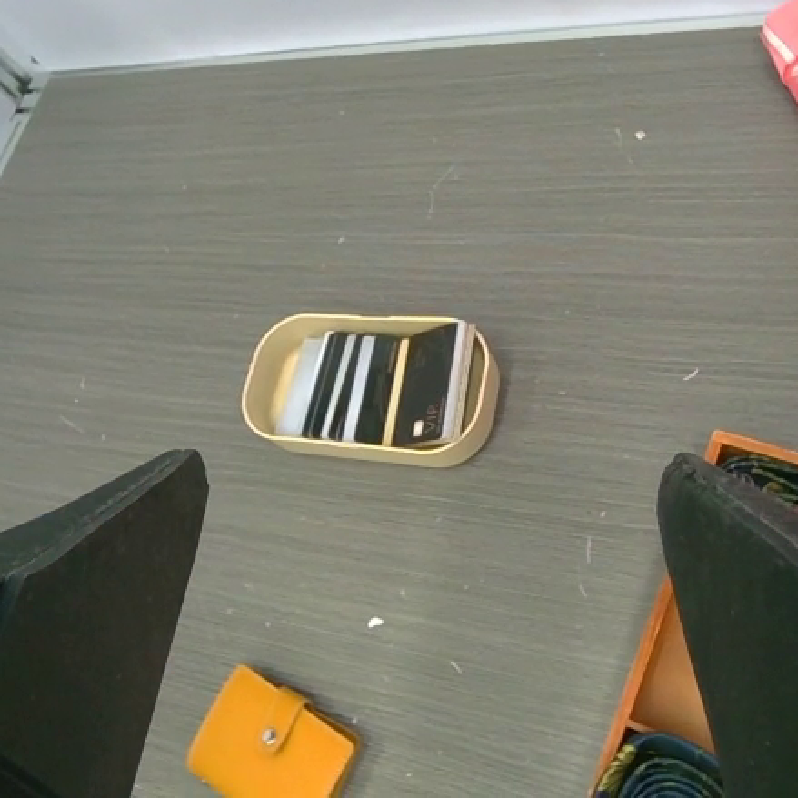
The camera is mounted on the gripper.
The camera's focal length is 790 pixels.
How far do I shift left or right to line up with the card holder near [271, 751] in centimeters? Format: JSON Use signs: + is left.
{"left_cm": 10.4}

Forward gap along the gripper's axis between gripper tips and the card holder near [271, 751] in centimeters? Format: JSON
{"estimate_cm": 5.2}

